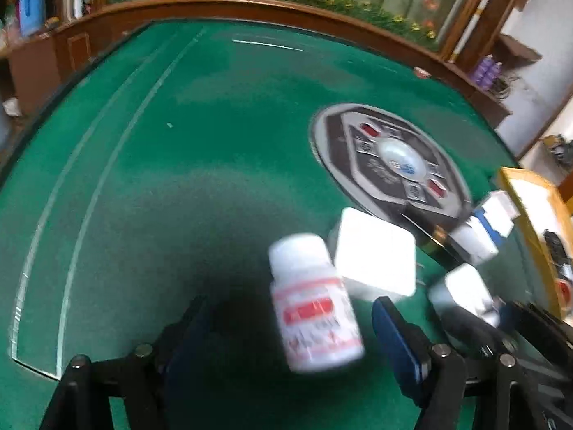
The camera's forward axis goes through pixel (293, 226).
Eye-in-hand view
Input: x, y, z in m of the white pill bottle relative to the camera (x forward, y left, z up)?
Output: (0.084, -0.010, -0.039)
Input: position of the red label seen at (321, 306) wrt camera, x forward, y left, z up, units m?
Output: (0.092, -0.011, -0.029)
